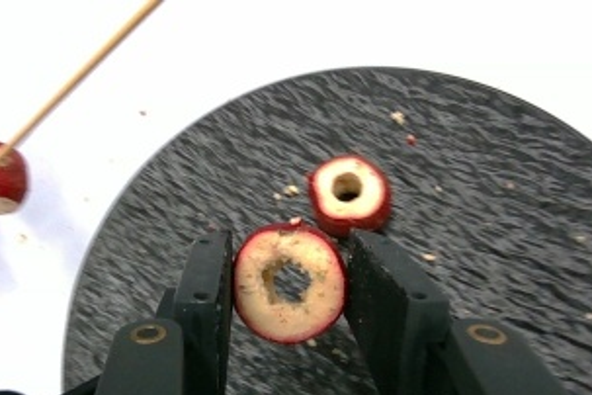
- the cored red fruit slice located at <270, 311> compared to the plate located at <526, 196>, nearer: cored red fruit slice
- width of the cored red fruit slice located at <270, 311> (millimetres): 22
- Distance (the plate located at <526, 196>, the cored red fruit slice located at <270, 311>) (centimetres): 11
